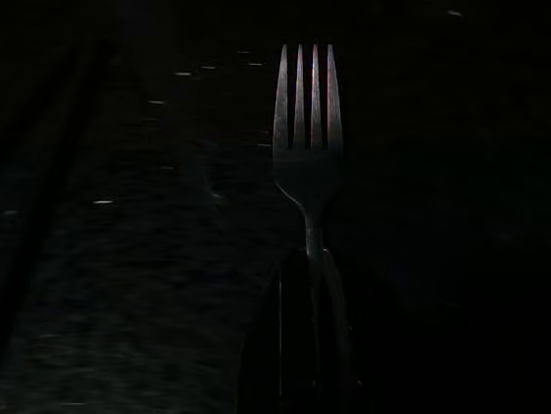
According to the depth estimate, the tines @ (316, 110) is 5.1 in from the camera.
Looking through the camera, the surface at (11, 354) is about 4.5 in away.
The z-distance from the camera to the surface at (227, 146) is 5.9 in.
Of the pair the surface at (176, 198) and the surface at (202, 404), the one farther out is the surface at (176, 198).
